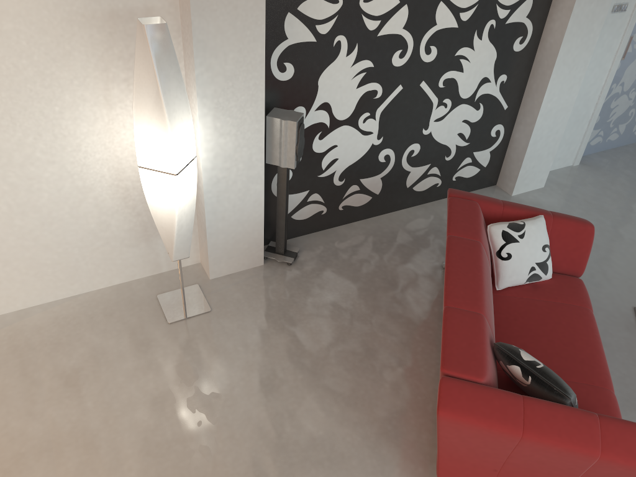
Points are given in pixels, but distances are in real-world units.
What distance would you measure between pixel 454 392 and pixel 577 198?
3377 mm

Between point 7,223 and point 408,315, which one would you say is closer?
point 7,223

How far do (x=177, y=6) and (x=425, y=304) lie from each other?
236 cm

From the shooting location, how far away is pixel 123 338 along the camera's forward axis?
130 inches

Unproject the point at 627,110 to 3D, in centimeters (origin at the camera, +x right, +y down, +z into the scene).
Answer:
(312, -128, 554)

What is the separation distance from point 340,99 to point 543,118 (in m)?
1.89

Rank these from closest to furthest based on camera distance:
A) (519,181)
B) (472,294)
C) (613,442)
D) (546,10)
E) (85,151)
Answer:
(613,442)
(472,294)
(85,151)
(546,10)
(519,181)

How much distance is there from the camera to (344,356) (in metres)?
3.31

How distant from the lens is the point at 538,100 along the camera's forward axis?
442 cm

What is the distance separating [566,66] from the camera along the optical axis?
4.27 metres

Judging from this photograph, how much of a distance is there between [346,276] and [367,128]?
107cm

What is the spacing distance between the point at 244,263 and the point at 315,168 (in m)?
0.84

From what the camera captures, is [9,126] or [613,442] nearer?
[613,442]

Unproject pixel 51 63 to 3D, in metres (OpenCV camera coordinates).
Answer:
(-1.32, -0.87, 2.74)

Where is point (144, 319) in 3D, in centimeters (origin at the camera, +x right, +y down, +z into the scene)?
(-109, 51, 344)

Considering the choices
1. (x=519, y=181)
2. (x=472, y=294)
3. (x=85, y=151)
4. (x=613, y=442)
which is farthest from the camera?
(x=519, y=181)

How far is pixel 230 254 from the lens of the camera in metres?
3.74

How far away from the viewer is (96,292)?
3603 mm

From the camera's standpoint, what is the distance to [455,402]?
87.9 inches

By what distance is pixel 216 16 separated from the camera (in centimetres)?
279

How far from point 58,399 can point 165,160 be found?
1405 mm

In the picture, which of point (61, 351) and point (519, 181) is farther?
point (519, 181)

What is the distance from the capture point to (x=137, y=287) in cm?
367
